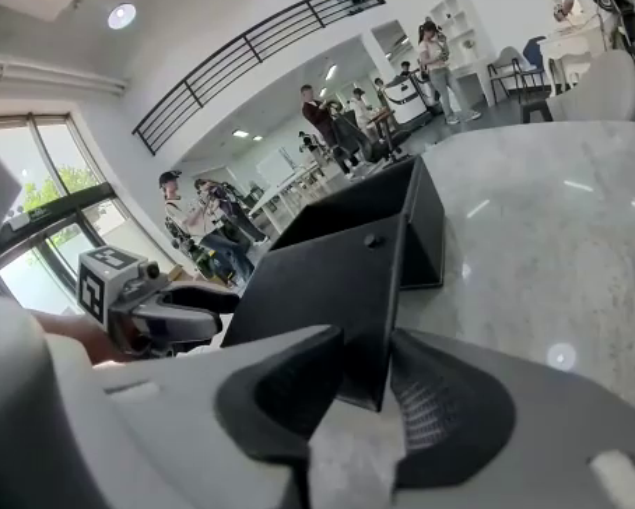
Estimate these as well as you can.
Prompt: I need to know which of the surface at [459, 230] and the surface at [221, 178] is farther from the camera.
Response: Between the surface at [459, 230] and the surface at [221, 178], the one lying at greater depth is the surface at [221, 178].

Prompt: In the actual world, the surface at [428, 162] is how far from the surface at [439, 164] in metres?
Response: From the surface at [428, 162] to the surface at [439, 164] it is 0.040 m.

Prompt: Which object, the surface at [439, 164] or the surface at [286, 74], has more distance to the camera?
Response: Of the two, the surface at [439, 164] and the surface at [286, 74], the farther is the surface at [286, 74].

